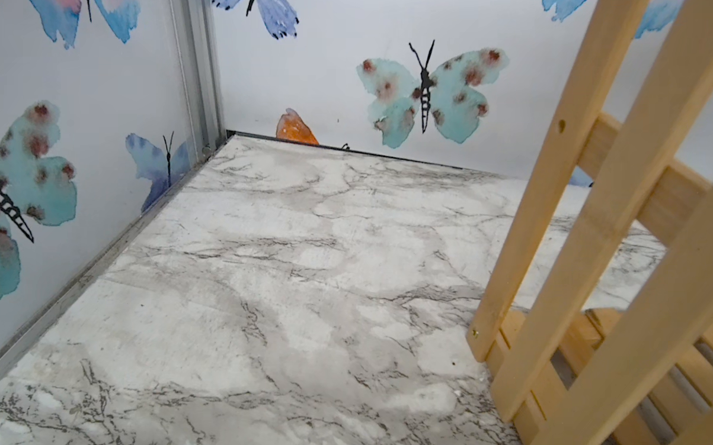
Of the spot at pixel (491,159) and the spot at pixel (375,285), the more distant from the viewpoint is the spot at pixel (491,159).
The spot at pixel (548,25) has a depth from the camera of 0.416 m.
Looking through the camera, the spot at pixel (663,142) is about 0.138 m away.
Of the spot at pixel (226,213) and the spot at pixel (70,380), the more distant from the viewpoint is the spot at pixel (226,213).
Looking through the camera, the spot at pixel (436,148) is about 0.484 m away.
